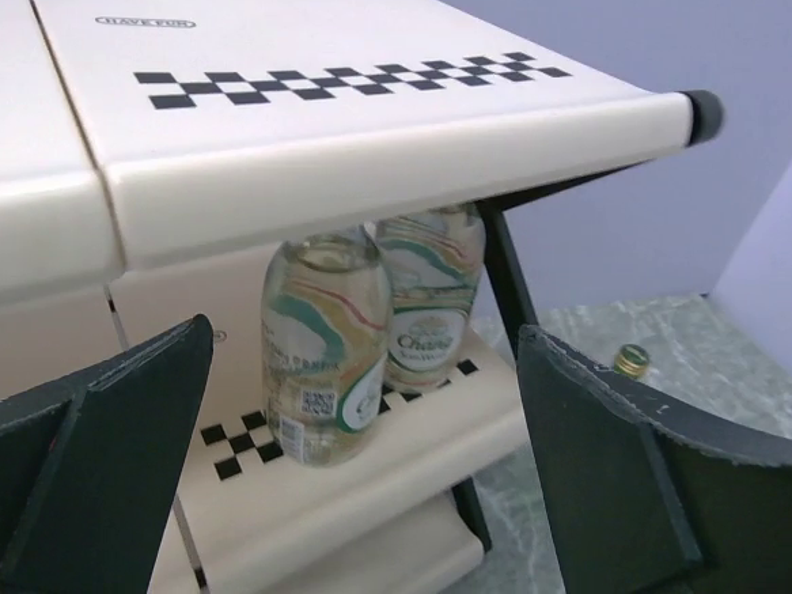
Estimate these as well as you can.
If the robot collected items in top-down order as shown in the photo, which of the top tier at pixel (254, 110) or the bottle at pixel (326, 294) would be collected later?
the bottle
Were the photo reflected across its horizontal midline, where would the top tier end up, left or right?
left
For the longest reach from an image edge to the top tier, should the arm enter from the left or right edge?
right
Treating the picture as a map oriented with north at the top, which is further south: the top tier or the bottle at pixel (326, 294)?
the bottle
